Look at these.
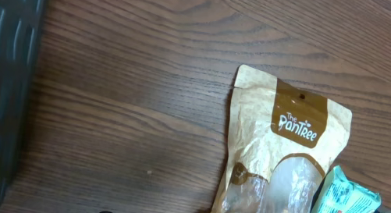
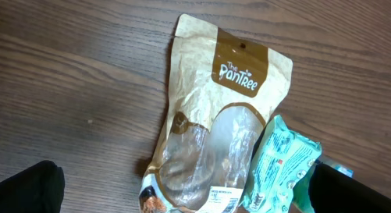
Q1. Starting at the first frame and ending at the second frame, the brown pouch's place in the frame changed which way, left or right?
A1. Left.

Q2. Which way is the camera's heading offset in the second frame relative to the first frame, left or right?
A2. Right.

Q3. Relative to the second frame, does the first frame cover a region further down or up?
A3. Up.

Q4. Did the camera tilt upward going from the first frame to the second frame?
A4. No.

